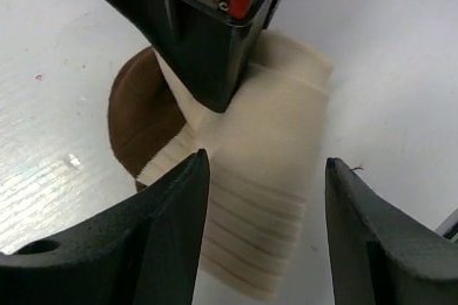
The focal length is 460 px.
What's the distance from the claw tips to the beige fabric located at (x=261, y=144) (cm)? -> 1.7 cm
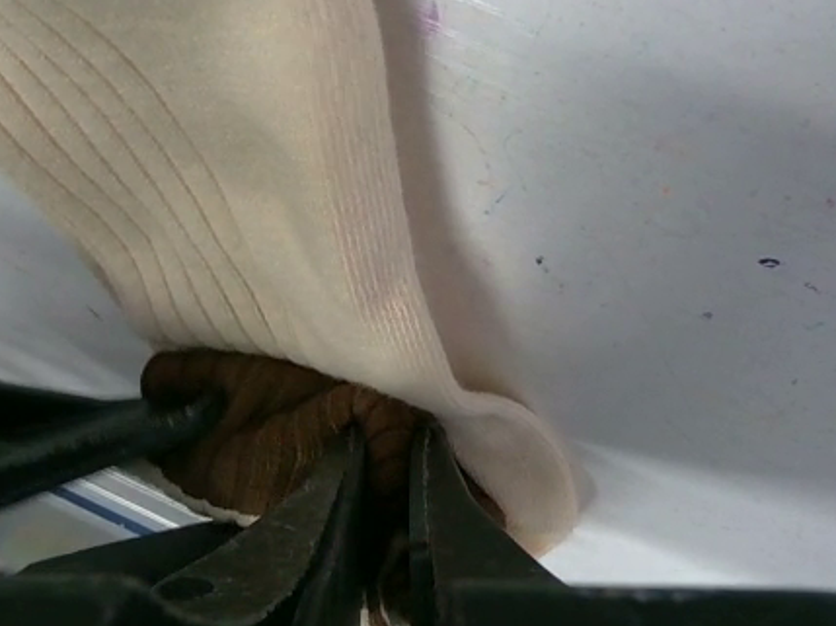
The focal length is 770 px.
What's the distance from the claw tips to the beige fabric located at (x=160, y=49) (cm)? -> 8.0 cm
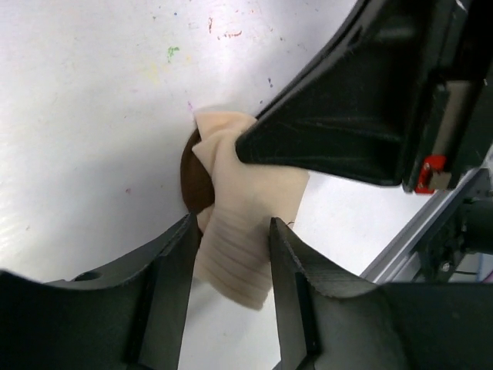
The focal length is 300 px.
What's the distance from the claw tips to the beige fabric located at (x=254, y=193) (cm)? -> 1.9 cm
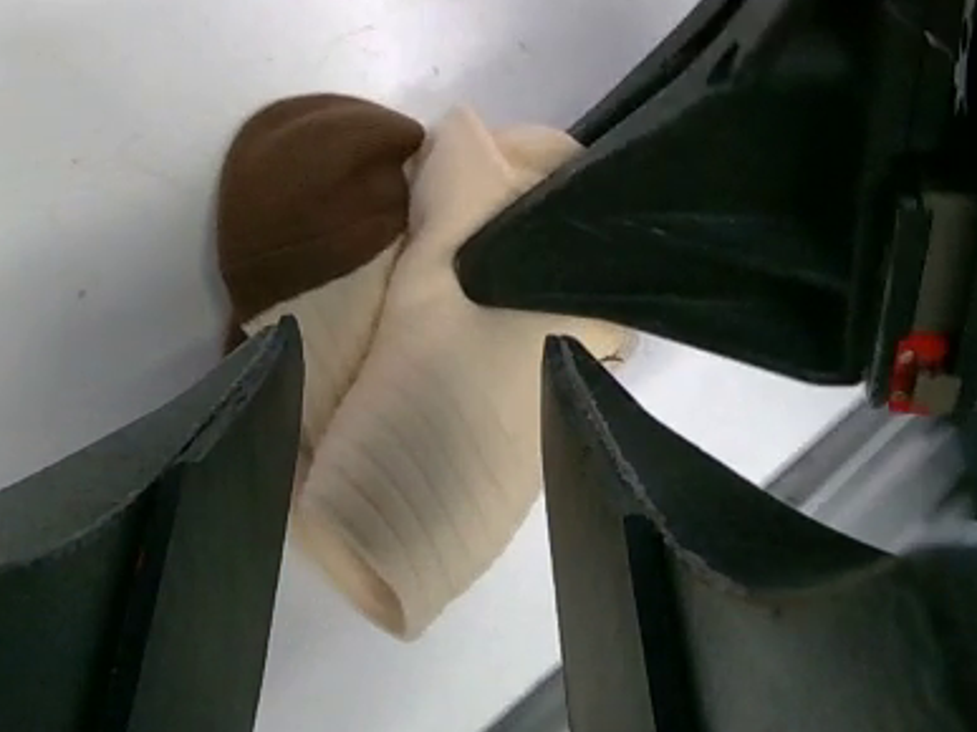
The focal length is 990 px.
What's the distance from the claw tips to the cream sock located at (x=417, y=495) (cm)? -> 5.3 cm
